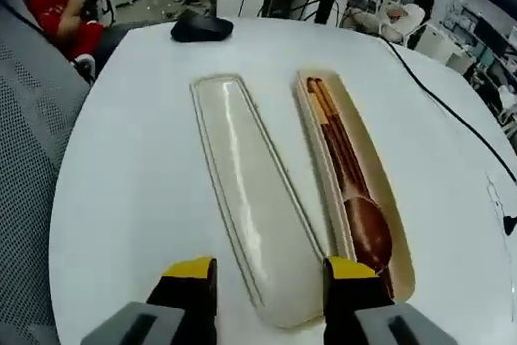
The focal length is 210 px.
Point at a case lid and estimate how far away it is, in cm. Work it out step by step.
Position in the image: (253, 207)
Endpoints: (221, 213), (293, 187)
Size in pixels = sqrt((293 - 221)**2 + (213 - 187)**2) = 77 px
Physical size ~ 5.7 cm
Depth = focal length * physical size / size in pixels = 210 * 5.7 / 77 = 15.5 cm
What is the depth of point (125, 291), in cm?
9.8
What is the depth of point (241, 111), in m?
0.20
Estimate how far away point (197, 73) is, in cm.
22.2
